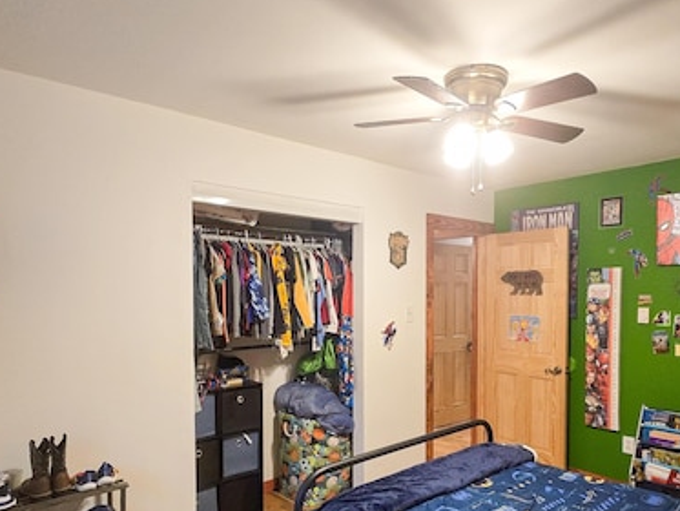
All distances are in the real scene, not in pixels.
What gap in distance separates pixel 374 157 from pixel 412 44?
155cm

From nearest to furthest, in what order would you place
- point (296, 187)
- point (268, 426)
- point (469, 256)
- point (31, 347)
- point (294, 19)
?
point (294, 19)
point (31, 347)
point (296, 187)
point (268, 426)
point (469, 256)

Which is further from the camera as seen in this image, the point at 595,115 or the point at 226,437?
the point at 226,437

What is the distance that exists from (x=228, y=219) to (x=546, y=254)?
2411 mm

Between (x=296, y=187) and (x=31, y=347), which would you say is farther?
(x=296, y=187)

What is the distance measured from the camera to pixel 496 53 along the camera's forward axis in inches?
74.0

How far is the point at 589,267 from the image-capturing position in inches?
142

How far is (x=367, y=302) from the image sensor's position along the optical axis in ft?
11.1

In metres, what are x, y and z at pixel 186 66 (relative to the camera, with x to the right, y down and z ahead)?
(-0.61, -0.75, 2.12)

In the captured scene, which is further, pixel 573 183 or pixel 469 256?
pixel 469 256

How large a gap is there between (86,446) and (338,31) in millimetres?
2112

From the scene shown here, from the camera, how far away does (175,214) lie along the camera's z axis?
261 centimetres

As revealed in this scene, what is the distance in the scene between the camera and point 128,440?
2.39 m

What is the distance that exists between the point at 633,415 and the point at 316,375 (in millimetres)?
2414

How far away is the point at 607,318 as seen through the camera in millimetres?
3447

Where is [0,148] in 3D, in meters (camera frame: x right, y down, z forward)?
(-1.39, -0.42, 2.20)

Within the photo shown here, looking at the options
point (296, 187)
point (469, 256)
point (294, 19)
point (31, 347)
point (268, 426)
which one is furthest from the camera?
point (469, 256)

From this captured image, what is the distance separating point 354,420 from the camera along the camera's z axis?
3.34 meters

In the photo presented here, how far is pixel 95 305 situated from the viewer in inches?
92.9

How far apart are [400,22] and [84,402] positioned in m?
2.11

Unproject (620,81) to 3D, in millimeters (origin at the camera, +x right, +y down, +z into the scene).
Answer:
(1229, -744, 2065)

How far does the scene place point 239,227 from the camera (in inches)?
137

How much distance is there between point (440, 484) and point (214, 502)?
5.48 ft
